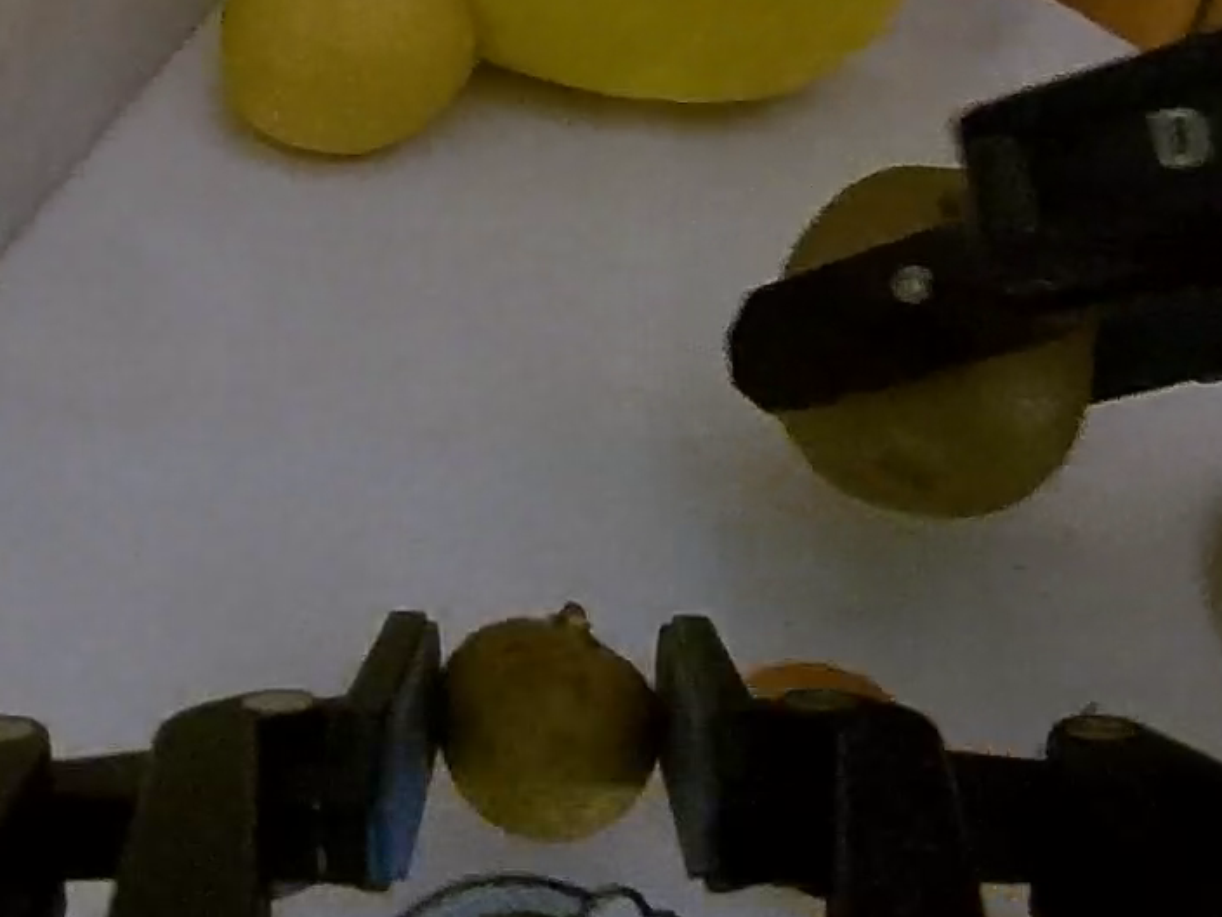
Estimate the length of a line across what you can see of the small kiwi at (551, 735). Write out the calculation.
Real size ≈ 2.6 cm
Opposite edges: (521, 617), (578, 841)
Size in the image = √((578 - 521)² + (841 - 617)²) = 231 px
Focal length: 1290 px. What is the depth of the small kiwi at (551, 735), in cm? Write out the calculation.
Distance = focal length × real size / size in the image = 1290 × 2.6 / 231 = 14.5 cm
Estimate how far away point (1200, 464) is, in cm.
27.8
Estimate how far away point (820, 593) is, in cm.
23.2
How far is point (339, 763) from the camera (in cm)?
10.9
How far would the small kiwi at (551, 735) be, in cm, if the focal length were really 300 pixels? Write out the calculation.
Distance = focal length × real size / size in the image = 300 × 2.6 / 231 = 3.4 cm
